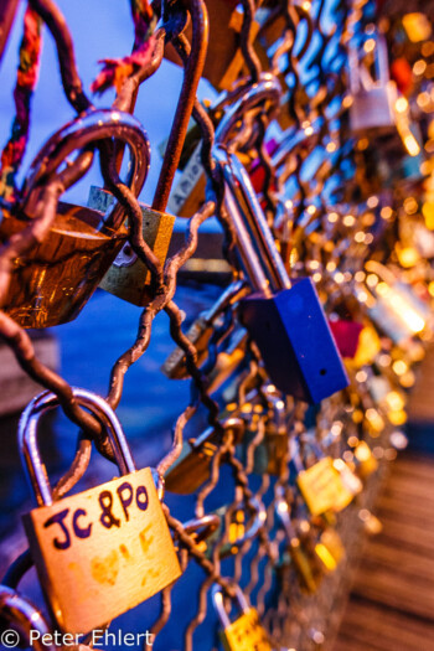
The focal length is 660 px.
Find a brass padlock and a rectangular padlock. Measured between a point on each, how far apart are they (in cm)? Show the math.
Brass padlock: pixel (96, 532), depth ≈ 15.2 cm
Rectangular padlock: pixel (279, 301), depth ≈ 21.3 cm
Gap across the image ≈ 7.4 cm
Depth gap = 21.3 - 15.2 = 6.1 cm
Total distance = sqrt(gap across the image^2 + depth gap^2) = sqrt(7.4^2 + 6.1^2) = 9.6 cm
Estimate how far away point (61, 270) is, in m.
0.157
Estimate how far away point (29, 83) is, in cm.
15.3
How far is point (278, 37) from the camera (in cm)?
29.9
